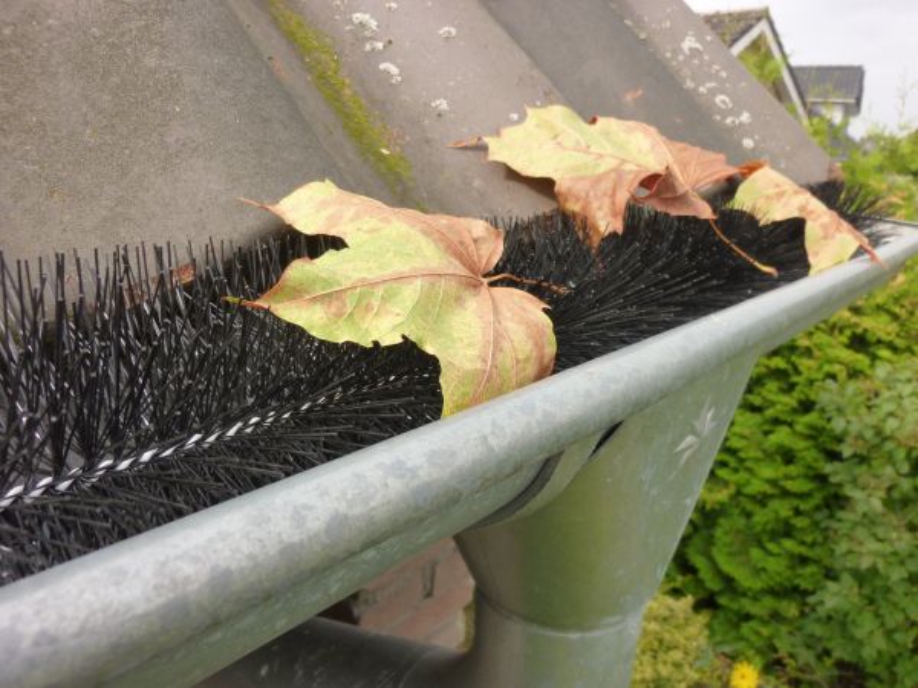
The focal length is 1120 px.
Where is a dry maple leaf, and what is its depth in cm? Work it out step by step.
Location: (412, 291)
Edge pixels: (268, 208), (553, 361)
Span in pixels = sqrt((553 - 268)^2 + (361 - 208)^2) = 323 px
Real span ≈ 12.0 cm
Depth = focal length * real span / span in pixels = 1120 * 12.0 / 323 = 41.6 cm
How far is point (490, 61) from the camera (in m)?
0.469
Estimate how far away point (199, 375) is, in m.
0.399
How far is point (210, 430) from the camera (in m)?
0.400
